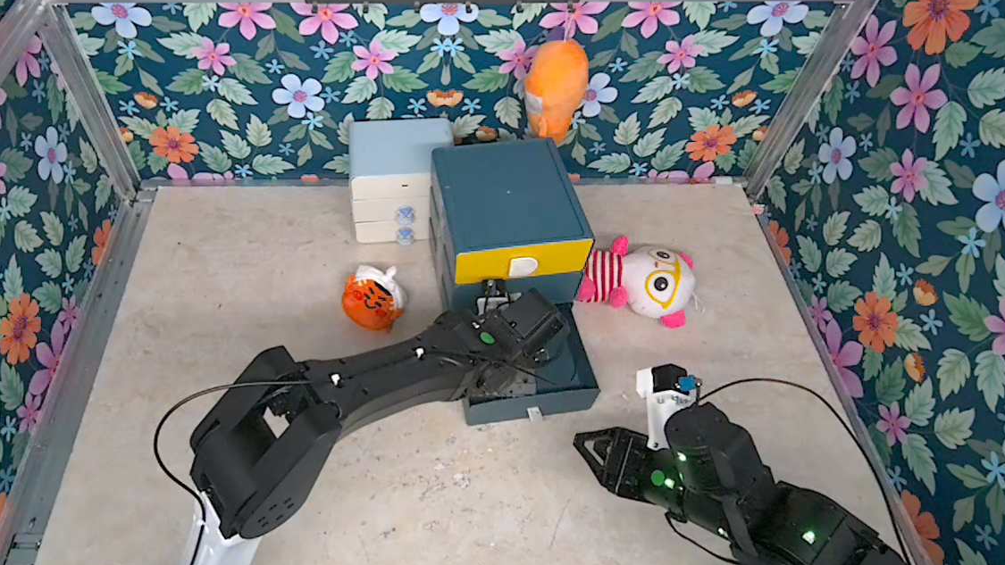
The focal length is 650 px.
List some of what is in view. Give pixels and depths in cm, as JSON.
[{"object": "white pink striped plush toy", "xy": [660, 283], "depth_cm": 99.1}]
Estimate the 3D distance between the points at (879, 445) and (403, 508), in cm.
69.7
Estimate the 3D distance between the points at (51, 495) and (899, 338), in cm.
118.5
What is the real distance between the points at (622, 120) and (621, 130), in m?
0.025
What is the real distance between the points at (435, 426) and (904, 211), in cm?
71.6
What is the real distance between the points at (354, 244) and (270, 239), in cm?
15.2
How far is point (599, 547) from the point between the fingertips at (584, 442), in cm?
16.1
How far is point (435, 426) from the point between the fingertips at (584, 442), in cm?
22.6
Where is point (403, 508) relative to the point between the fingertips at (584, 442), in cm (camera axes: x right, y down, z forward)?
-21.6, 11.2, 8.2
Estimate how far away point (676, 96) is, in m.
1.125
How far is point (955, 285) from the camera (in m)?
0.823
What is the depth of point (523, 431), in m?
0.924
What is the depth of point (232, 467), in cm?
50.7
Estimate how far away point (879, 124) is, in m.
0.945
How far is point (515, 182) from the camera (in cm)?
92.4
